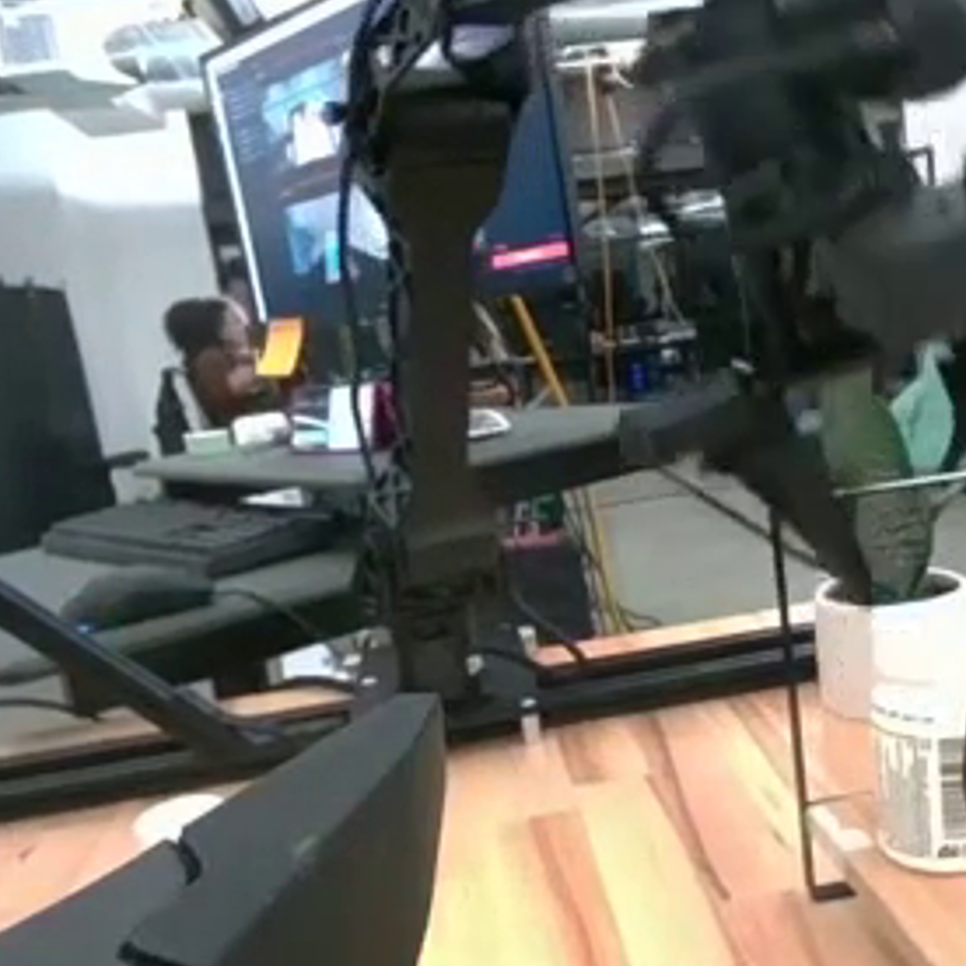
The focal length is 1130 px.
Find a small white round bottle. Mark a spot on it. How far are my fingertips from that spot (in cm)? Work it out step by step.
Where the fingertips would meet: pixel (722, 732), depth ≈ 10.9 cm
Small white round bottle: pixel (936, 656), depth ≈ 40.6 cm
Forward = object depth − fingertip depth = 40.6 − 10.9 = 29.7 cm
Right of the fingertips ≈ 10.6 cm
Down from the fingertips ≈ 2.3 cm
Total distance = √(forward² + right² + down²) = √(29.7² + 10.6² + 2.3²) = 31.6 cm
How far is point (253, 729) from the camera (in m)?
0.75
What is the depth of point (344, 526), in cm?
110.9
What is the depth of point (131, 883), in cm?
6.7
